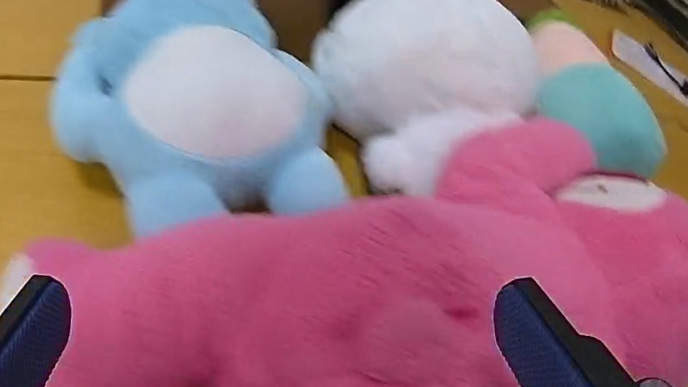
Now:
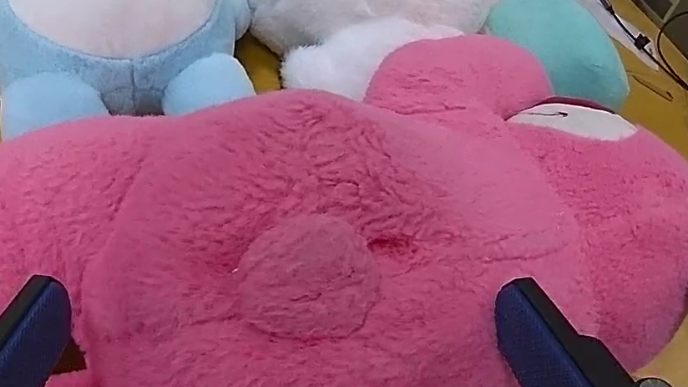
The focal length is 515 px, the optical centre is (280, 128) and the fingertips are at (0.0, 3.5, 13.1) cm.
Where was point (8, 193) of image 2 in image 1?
[164, 283]
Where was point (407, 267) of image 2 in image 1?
[474, 329]
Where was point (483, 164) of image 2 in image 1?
[533, 242]
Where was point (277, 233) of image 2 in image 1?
[383, 311]
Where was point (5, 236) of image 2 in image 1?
[166, 317]
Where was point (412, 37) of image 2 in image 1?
[474, 125]
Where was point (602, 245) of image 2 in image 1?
[629, 301]
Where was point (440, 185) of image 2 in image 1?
[499, 267]
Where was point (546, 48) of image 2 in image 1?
[590, 121]
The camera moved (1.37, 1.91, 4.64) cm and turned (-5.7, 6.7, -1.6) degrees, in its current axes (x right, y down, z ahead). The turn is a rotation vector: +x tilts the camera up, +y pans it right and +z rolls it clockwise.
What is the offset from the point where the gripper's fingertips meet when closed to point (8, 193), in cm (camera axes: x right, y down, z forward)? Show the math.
Match in image 1: (164, 283)
Lens distortion: too large to triangulate
Estimated depth: about 12.6 cm
Right of the camera: about -7.4 cm
Down from the camera: about 1.8 cm
Offset = (right, down, depth) - fingertips = (-7.4, 1.8, 12.6) - (0.0, 3.5, 13.1) = (-7.4, -1.7, -0.5) cm
Is that point where the fingertips would close? no
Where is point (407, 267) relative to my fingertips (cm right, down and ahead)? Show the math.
Match in image 1: (474, 329)
Lens distortion: too large to triangulate
Estimated depth: about 11.2 cm
Right of the camera: about 2.9 cm
Down from the camera: about 3.2 cm
Offset = (right, down, depth) - fingertips = (2.9, 3.2, 11.2) - (0.0, 3.5, 13.1) = (2.9, -0.3, -1.9) cm
Is that point where the fingertips would close? maybe
